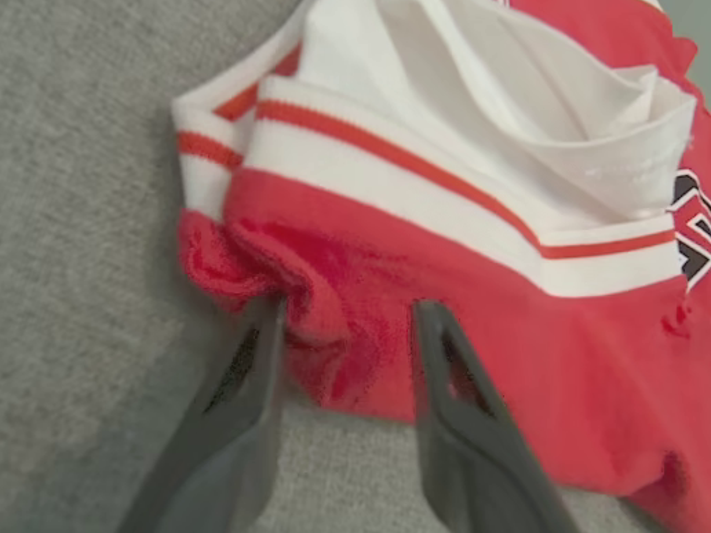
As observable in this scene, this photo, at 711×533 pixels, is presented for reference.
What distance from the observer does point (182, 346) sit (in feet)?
0.329

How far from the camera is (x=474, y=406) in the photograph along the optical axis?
8.5 cm

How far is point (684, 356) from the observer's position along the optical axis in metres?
0.207

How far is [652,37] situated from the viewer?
0.279 meters

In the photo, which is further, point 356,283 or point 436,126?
point 436,126

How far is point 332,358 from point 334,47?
5.4 cm

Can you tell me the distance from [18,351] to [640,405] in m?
0.140

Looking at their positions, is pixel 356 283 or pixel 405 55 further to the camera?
pixel 405 55

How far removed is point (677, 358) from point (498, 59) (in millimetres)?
113

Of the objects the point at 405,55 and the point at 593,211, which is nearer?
the point at 405,55

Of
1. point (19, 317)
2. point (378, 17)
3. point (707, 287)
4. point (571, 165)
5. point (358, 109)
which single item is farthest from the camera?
point (707, 287)

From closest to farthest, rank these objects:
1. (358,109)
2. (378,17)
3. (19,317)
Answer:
(19,317) → (358,109) → (378,17)

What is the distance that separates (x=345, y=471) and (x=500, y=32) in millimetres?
92

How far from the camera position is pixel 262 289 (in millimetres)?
101

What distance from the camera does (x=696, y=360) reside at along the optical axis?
214 millimetres

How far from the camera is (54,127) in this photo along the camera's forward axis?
92 millimetres

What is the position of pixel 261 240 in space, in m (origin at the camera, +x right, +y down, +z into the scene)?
(-0.014, -0.004, 0.097)

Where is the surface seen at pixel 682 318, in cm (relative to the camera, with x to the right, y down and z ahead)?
(9.7, 1.6, 20.3)

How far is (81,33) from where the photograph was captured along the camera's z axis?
0.320 feet

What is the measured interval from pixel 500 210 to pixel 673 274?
9.1 cm

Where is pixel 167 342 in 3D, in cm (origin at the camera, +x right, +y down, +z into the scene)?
(-2.8, 1.1, 9.8)

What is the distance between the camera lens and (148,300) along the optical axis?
3.84 inches
